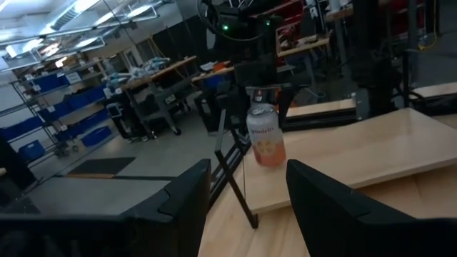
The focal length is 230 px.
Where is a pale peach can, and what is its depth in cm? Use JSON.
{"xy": [265, 133], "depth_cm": 44.0}
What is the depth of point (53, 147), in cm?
478.0
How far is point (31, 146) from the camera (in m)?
4.475
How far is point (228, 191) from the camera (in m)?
0.565
